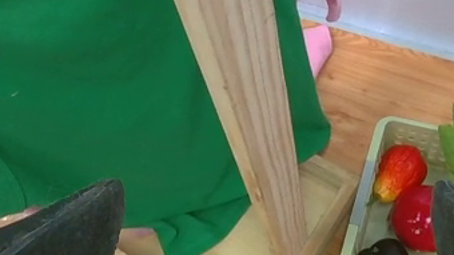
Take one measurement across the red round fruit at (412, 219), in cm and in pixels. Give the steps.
Actual size ≈ 6.9 cm
Endpoints: (410, 187), (414, 249)
Size in pixels = √((414 - 410)² + (249 - 187)²) = 62 px
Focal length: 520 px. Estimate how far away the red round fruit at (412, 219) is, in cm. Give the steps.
Distance from the camera = focal length × actual size / size in pixels = 520 × 6.9 / 62 = 57.9 cm
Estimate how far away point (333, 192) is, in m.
0.668
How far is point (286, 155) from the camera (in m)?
0.397
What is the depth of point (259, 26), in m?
0.267
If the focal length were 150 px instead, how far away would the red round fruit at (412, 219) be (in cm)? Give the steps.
Distance from the camera = focal length × actual size / size in pixels = 150 × 6.9 / 62 = 16.7 cm
